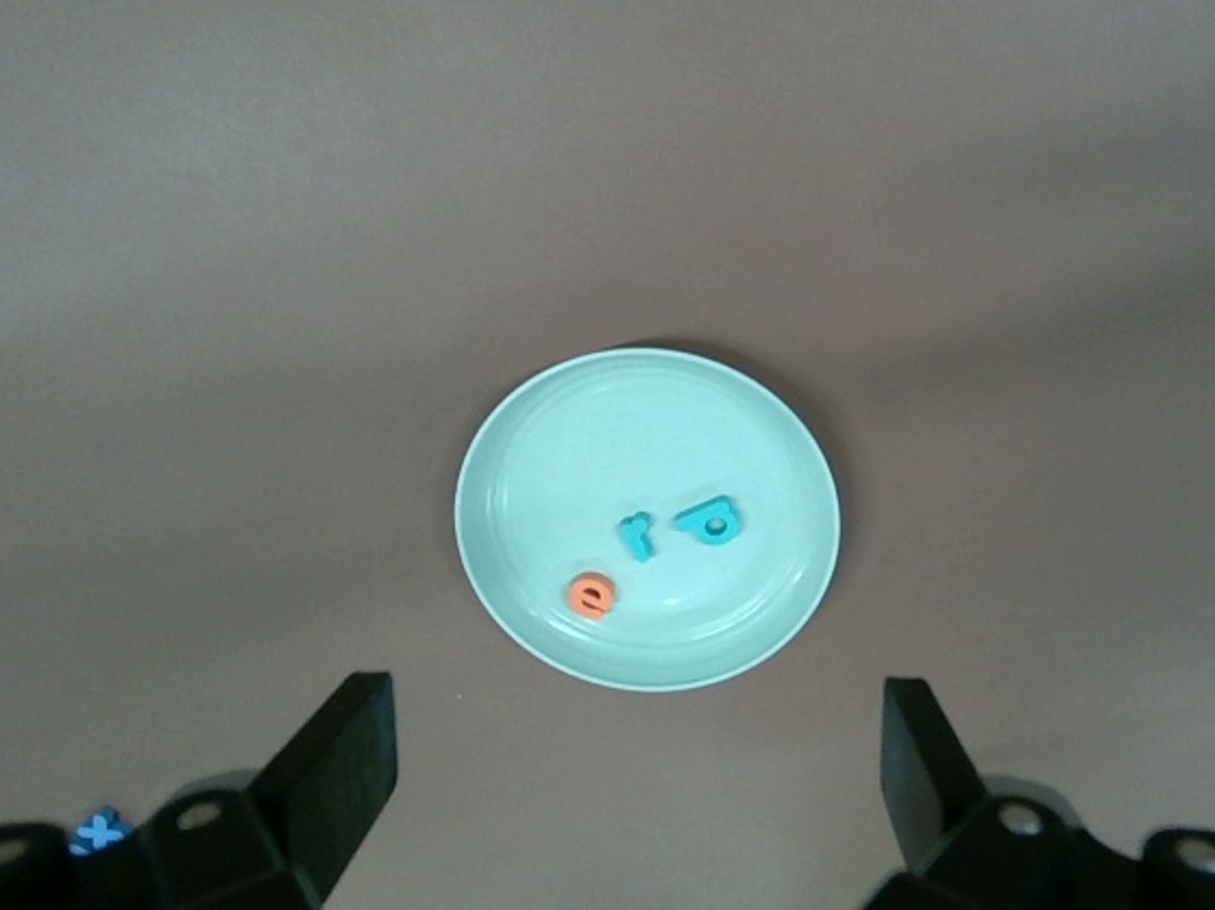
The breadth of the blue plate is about 198 mm.
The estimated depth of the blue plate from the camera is 445 mm.
